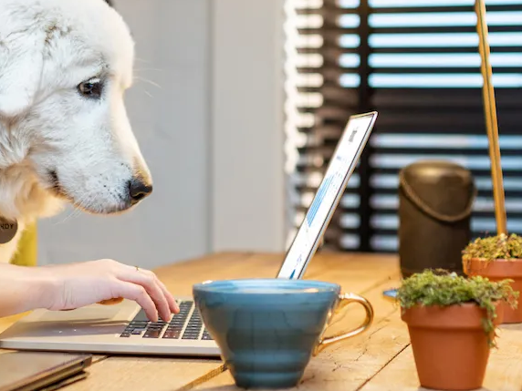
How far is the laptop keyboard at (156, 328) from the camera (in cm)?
127.2
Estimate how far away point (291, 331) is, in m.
0.970
